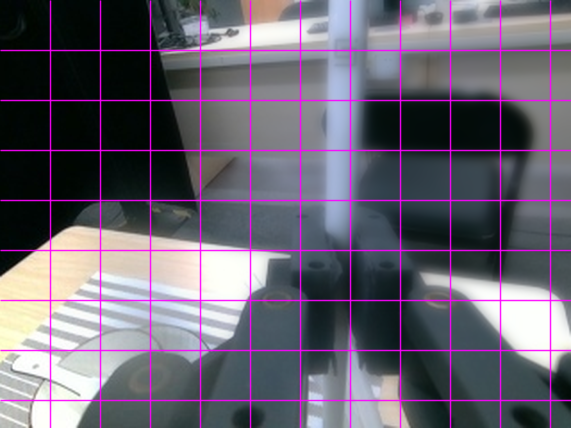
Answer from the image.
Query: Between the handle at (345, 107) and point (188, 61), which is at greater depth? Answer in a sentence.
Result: Looking at the handle at (345, 107) and point (188, 61), the one further back is point (188, 61).
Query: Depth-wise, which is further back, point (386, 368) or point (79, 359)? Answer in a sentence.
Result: Comparing point (79, 359) and point (386, 368), the more distant object is point (79, 359).
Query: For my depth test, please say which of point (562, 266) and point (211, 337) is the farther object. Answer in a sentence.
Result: Of point (562, 266) and point (211, 337), the more remote from the camera is point (562, 266).
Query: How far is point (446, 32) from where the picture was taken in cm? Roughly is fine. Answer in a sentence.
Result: From the lens, point (446, 32) is about 123 cm away.
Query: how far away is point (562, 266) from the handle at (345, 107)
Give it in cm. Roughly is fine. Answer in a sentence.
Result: The straight-line distance between the handle at (345, 107) and point (562, 266) is 152 cm.
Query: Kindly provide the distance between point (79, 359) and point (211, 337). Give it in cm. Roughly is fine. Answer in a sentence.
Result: Going straight from point (79, 359) to point (211, 337) covers 14 cm.
